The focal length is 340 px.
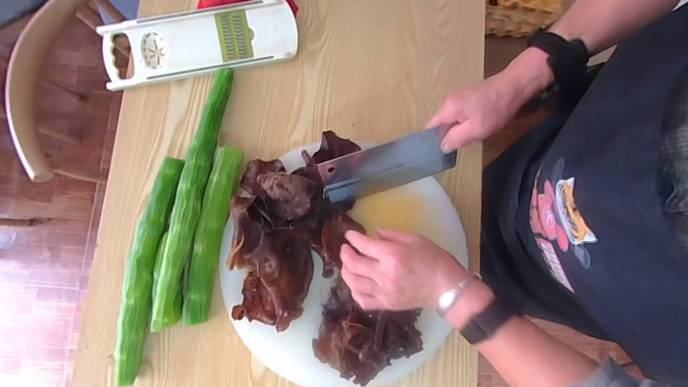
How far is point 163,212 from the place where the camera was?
0.502 metres

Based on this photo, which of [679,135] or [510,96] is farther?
[510,96]

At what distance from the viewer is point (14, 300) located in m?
1.245

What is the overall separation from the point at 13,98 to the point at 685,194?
893mm

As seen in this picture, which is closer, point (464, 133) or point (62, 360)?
point (464, 133)

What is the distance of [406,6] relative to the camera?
59.0 centimetres

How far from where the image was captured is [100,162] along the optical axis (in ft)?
4.372

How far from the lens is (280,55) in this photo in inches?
21.89

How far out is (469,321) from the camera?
35.9 centimetres

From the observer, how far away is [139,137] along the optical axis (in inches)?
21.81

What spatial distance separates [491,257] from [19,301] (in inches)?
63.35

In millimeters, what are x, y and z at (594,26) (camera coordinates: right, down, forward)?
(260, -173, 342)

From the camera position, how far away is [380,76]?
572 millimetres

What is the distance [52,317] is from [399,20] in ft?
4.965

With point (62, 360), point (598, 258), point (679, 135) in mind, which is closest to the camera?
point (679, 135)

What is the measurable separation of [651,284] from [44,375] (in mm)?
1696

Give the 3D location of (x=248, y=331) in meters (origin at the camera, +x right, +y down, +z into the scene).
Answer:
(-0.136, 0.196, 0.480)

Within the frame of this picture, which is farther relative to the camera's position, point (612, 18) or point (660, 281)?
point (612, 18)

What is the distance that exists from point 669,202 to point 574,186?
0.179ft

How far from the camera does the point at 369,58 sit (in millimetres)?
578

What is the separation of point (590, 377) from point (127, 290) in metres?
0.556

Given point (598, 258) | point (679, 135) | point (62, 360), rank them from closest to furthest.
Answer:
point (679, 135) → point (598, 258) → point (62, 360)

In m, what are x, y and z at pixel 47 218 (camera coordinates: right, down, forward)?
(-1.108, 0.094, 1.274)
